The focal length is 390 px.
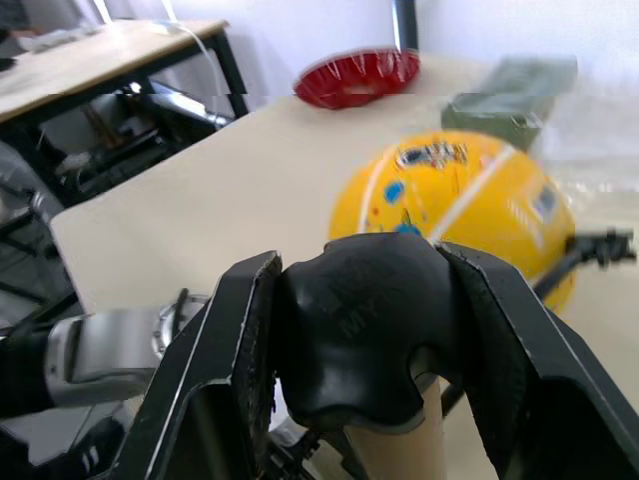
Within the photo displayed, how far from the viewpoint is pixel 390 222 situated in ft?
0.798

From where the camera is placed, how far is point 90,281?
20.59 inches

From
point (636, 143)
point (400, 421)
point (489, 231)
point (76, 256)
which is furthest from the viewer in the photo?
point (76, 256)

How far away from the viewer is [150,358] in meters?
0.271

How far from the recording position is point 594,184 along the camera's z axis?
402 millimetres

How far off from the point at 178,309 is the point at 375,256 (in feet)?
0.766

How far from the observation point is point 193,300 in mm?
298

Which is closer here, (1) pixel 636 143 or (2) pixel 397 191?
(2) pixel 397 191

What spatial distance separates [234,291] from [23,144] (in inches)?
56.51

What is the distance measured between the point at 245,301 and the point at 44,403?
278mm

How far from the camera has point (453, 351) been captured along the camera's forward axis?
0.233 feet

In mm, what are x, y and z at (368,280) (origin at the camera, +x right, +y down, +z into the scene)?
(10, 8, 76)

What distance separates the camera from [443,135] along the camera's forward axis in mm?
273

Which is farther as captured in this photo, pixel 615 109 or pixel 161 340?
pixel 615 109

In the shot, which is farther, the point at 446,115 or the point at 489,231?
the point at 446,115

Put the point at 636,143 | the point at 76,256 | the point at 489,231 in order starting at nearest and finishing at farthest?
the point at 489,231, the point at 636,143, the point at 76,256

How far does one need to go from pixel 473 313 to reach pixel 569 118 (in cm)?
50.7

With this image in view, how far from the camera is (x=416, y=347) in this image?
0.226 feet

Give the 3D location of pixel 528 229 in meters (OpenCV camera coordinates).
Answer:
(0.123, -0.005, 0.228)

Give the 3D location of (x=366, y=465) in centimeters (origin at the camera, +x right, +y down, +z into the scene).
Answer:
(1.0, 4.9, 8.4)

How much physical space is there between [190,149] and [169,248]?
31.2cm

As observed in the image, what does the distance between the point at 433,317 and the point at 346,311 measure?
0.016m

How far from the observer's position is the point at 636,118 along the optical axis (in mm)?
452
